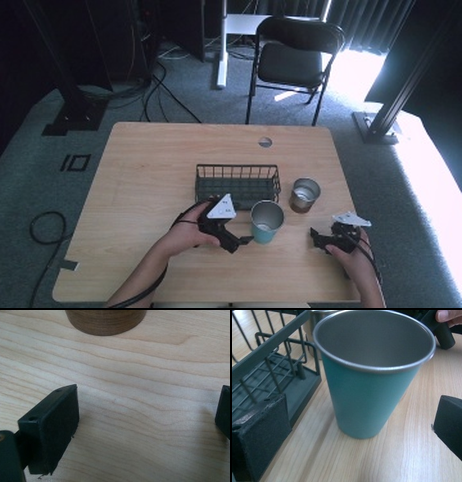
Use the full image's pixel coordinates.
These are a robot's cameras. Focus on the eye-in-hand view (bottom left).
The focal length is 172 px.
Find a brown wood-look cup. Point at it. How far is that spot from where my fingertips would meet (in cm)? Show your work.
Where the fingertips would meet: at (143, 397), depth ≈ 11.2 cm
Brown wood-look cup: at (103, 311), depth ≈ 11.3 cm
Forward = object depth - fingertip depth = 11.3 - 11.2 = 0.1 cm
Right of the fingertips ≈ -2.6 cm
Down from the fingertips ≈ -5.7 cm
Total distance = √(forward² + right² + down²) = √(0.1² + (-2.6)² + (-5.7)²) = 6.3 cm
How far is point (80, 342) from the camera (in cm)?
13.1
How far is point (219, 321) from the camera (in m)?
0.140
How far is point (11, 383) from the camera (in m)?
0.115
